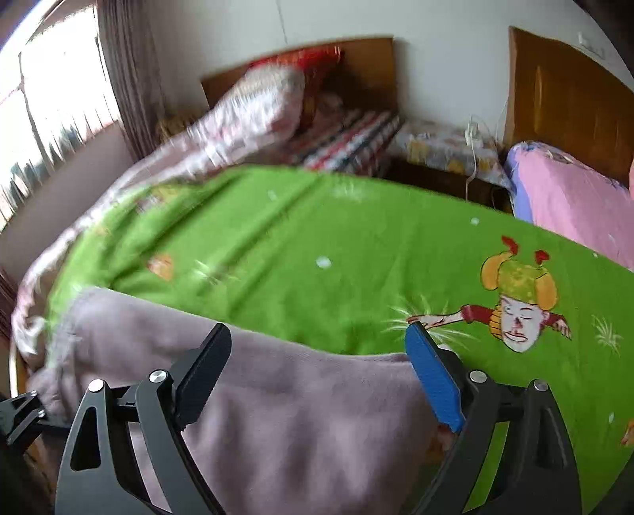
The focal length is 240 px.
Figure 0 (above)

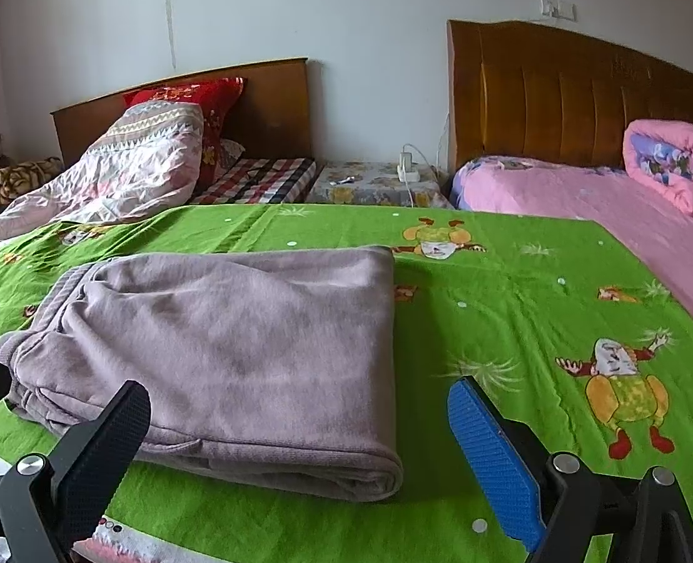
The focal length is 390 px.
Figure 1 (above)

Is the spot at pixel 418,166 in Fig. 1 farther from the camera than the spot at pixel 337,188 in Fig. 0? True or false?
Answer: true
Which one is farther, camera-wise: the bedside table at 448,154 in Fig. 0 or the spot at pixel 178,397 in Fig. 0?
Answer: the bedside table at 448,154 in Fig. 0
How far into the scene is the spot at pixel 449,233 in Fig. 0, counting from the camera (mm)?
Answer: 242 millimeters
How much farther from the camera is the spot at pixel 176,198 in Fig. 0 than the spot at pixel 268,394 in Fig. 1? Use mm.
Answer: 171 millimeters
